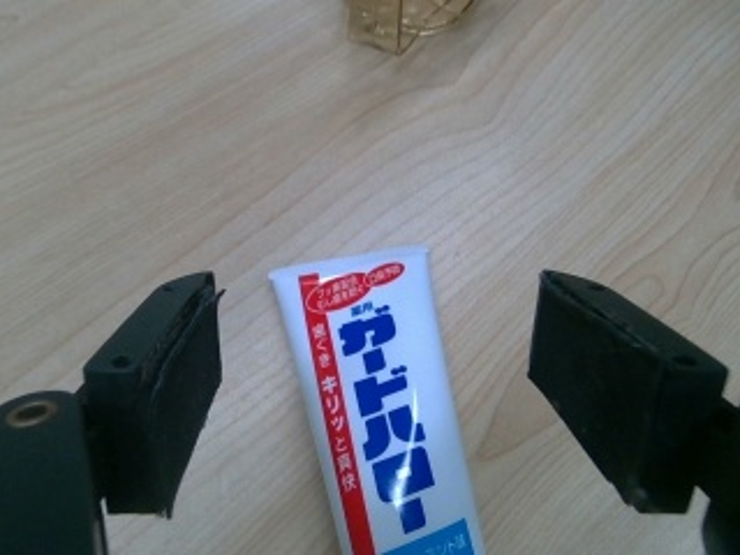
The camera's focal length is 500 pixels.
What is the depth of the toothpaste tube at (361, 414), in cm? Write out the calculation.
True span ≈ 4.6 cm
Endpoints: (311, 424), (450, 397)
Apparent span = √((450 − 311)² + (424 − 397)²) = 142 px
Depth = focal length × true span ÷ apparent span = 500 × 4.6 ÷ 142 = 16.2 cm
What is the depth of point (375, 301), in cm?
17.9
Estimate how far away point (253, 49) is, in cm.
22.9
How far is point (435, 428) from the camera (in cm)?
15.8
